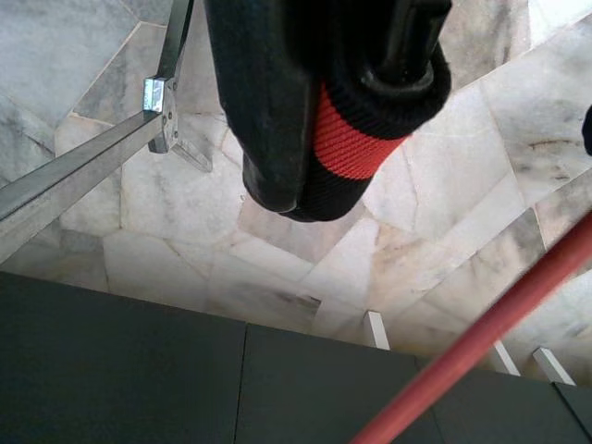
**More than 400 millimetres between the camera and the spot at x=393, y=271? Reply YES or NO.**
YES

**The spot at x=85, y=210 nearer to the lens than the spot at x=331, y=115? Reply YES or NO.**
NO

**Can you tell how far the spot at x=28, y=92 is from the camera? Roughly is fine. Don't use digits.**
Seven hundred thirty-four millimetres

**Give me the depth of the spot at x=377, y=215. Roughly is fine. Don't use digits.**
Eight hundred eighteen millimetres

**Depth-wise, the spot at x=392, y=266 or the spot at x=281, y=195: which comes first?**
The spot at x=281, y=195

